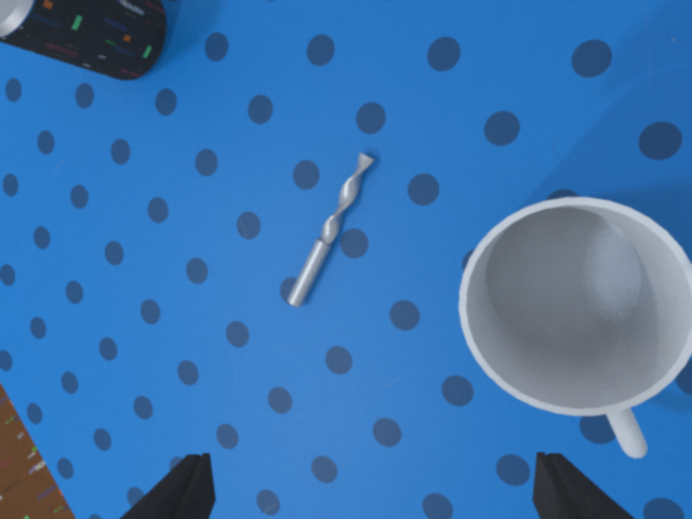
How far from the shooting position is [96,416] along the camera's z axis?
43.5cm

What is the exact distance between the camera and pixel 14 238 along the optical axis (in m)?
0.45

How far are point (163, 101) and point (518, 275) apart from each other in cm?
28.8

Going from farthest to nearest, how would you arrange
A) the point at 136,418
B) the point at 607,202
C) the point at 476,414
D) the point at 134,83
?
the point at 136,418, the point at 134,83, the point at 476,414, the point at 607,202

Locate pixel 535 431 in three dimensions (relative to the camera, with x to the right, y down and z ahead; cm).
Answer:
(11.7, 10.6, 30.5)

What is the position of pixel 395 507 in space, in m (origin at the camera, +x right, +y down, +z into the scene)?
(0.034, 0.171, 0.342)

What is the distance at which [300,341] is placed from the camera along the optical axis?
0.36m

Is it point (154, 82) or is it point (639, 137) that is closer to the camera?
point (639, 137)

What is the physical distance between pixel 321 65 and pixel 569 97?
0.514 feet

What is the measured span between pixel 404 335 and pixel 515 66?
178mm

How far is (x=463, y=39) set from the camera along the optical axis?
0.30 meters

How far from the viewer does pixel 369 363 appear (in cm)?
34.0

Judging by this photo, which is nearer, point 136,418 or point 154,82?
point 154,82

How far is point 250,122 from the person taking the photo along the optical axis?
356mm

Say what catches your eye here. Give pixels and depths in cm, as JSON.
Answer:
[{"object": "can", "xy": [89, 32], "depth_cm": 31.6}, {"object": "mug", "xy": [580, 309], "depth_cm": 28.6}]

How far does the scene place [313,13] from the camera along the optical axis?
0.33 m

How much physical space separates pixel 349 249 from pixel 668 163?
191 millimetres

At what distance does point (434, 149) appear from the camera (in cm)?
31.2
